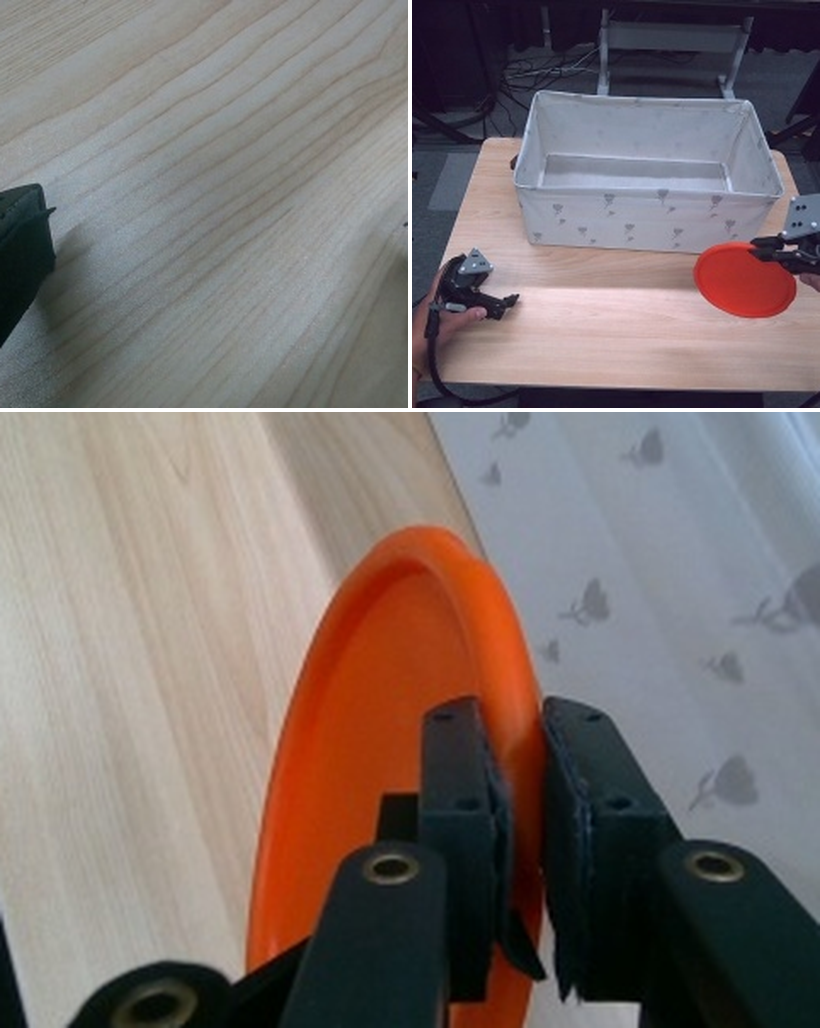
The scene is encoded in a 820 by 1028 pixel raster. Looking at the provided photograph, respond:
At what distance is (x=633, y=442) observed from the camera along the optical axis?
24.2cm

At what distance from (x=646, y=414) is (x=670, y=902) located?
21.5cm

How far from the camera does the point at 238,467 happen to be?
0.371 m

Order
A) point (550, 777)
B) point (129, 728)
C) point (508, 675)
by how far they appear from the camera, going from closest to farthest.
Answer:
point (550, 777)
point (508, 675)
point (129, 728)

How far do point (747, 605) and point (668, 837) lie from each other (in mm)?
166

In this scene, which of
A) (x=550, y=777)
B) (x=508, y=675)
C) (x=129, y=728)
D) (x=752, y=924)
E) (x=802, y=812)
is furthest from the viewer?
(x=129, y=728)

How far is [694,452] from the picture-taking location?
21.7cm

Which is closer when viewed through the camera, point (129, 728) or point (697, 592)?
point (697, 592)

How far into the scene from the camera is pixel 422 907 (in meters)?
0.067

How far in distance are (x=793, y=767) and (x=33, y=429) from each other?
1.242 ft

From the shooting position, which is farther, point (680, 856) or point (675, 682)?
point (675, 682)

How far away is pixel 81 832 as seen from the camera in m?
0.306

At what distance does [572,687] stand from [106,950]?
9.19 inches

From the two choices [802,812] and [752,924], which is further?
[802,812]

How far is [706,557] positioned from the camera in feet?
0.740

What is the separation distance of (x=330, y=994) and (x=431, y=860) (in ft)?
0.069

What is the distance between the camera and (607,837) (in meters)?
0.076

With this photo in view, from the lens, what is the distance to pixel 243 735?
33.1cm

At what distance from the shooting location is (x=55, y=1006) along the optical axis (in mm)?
286

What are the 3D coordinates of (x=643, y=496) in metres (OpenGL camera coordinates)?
(0.085, 0.081, -0.246)

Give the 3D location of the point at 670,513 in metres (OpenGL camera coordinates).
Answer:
(0.091, 0.072, -0.234)

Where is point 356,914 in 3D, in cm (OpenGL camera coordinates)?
(-0.5, -1.8, -6.6)

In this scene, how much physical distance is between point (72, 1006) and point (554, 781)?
270mm
